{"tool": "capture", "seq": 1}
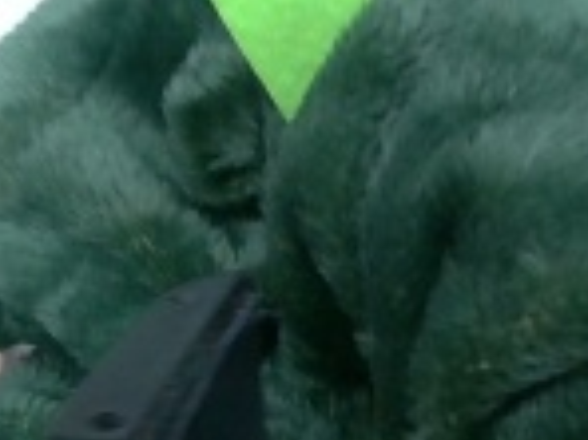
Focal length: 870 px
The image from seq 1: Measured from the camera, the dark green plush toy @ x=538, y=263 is three inches away.
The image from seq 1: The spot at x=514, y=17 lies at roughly three inches from the camera.
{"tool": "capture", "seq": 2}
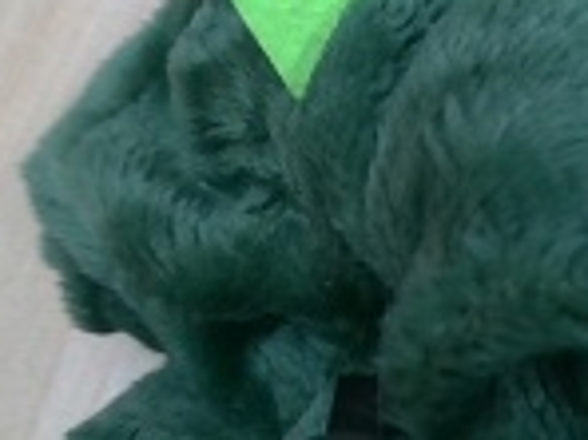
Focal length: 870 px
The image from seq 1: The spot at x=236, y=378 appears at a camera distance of four inches.
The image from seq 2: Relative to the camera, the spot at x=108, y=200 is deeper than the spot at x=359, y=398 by two inches.
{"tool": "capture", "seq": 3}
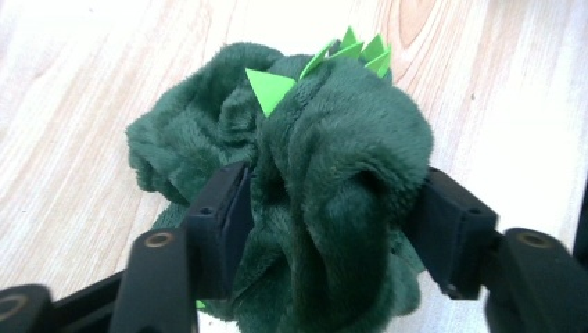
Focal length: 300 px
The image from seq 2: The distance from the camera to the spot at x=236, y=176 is five inches.
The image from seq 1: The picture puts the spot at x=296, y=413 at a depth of five inches.
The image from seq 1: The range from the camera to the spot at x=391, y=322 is three inches.
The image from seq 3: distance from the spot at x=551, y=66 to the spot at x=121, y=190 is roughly twelve inches
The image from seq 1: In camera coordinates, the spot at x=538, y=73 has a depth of three inches.
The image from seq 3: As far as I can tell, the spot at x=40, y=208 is seven inches from the camera.
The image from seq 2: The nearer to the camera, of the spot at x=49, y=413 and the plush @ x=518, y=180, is the plush @ x=518, y=180.
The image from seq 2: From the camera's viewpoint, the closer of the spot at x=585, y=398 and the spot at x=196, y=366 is the spot at x=585, y=398.
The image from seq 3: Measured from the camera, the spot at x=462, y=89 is eight inches away.
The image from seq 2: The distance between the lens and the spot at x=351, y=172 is four inches.
